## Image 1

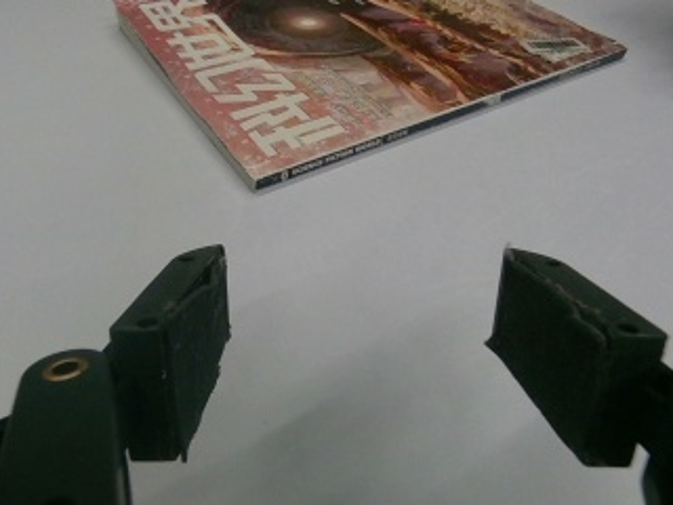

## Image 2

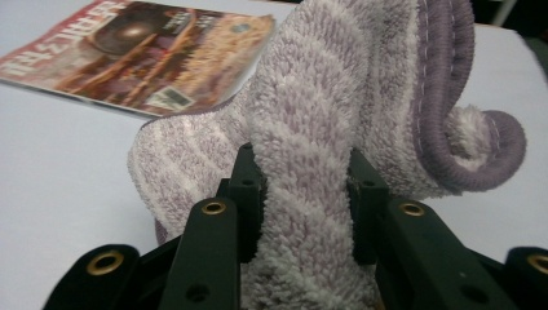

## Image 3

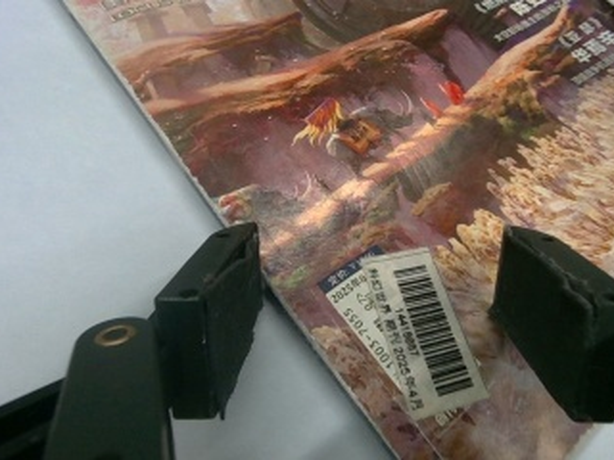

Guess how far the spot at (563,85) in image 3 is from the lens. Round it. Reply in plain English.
I'd estimate 15 cm.

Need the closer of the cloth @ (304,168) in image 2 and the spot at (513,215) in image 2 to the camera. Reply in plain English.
The cloth @ (304,168) in image 2 is nearer the lens.

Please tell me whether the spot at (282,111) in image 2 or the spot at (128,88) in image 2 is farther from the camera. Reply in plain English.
The spot at (128,88) in image 2 sits farther back.

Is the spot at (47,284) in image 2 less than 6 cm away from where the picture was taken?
Nope.

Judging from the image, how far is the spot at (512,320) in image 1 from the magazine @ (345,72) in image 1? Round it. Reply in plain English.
It comes to 19 cm.

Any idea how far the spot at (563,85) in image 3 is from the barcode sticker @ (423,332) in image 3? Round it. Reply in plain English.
It's about 12 cm.

